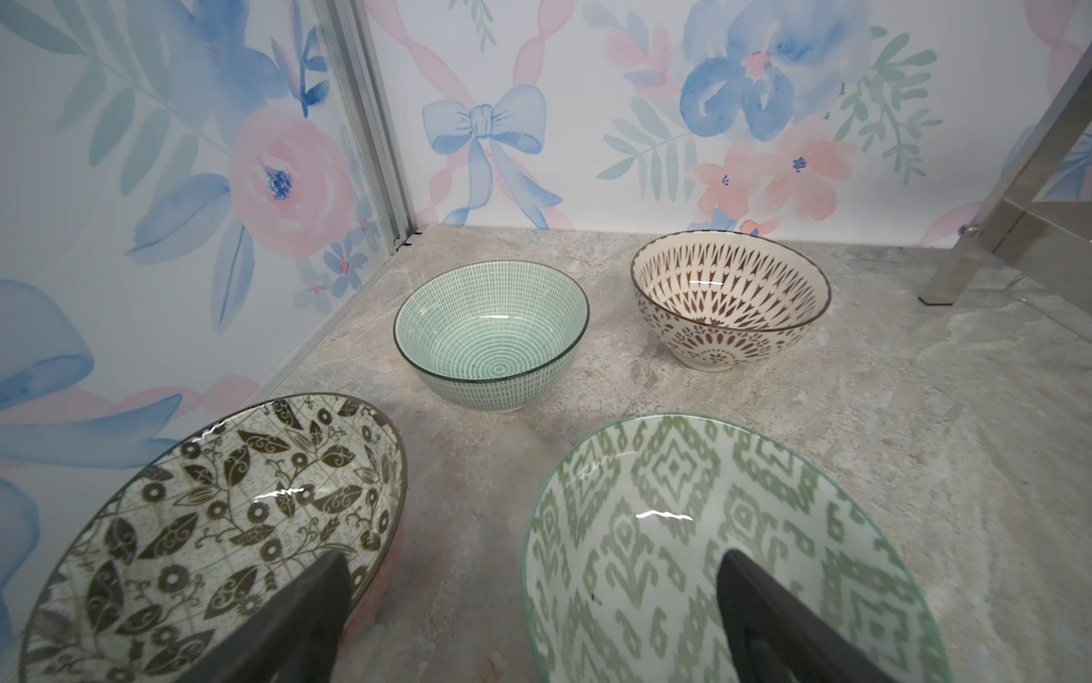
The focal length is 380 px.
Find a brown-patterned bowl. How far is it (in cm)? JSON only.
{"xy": [733, 295], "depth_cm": 28.2}
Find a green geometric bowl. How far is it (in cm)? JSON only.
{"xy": [491, 325], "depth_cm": 26.5}
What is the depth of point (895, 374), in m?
0.251
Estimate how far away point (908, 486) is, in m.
0.196
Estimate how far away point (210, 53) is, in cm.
27.8
